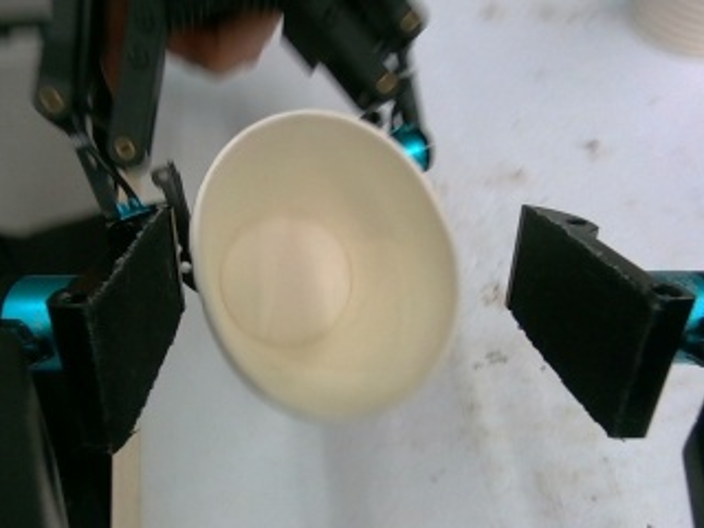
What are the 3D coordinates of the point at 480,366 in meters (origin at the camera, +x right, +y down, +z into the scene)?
(0.057, 0.046, 0.221)

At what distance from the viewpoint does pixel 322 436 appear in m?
0.203

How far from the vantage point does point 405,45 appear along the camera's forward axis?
153 mm

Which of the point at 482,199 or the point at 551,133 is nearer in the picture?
the point at 482,199

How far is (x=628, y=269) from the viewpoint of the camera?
0.082m

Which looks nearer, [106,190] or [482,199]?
[106,190]

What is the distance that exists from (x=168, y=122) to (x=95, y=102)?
165mm

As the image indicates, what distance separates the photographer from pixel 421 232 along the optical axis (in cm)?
14.5

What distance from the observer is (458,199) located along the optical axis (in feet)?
0.866

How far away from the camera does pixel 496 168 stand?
0.275 meters

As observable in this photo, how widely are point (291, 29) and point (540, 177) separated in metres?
0.174

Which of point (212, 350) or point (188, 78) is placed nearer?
point (212, 350)

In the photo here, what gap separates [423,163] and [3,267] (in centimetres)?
34.6

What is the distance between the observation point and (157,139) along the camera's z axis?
0.275 m

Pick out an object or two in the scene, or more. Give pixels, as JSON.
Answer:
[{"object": "cup", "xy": [315, 287]}]

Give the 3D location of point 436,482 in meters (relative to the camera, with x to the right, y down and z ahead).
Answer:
(0.034, 0.089, 0.198)

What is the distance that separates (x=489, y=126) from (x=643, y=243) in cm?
10.3

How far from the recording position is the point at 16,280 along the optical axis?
3.16 inches
